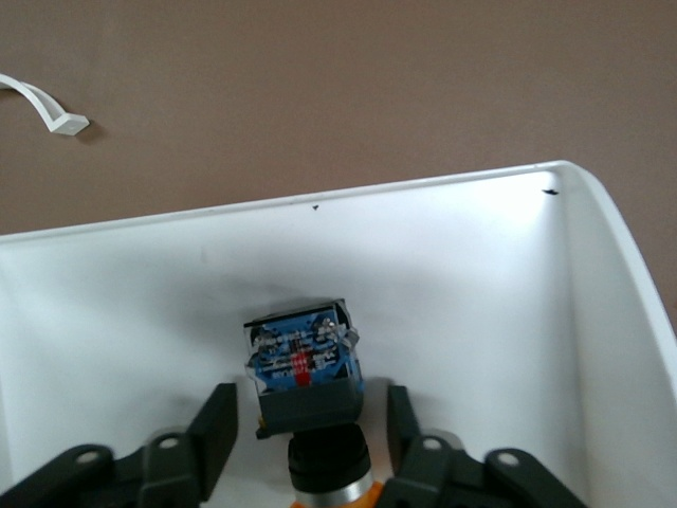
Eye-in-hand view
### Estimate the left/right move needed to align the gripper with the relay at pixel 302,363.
left: 4 millimeters

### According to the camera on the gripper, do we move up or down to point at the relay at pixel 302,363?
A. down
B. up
B. up

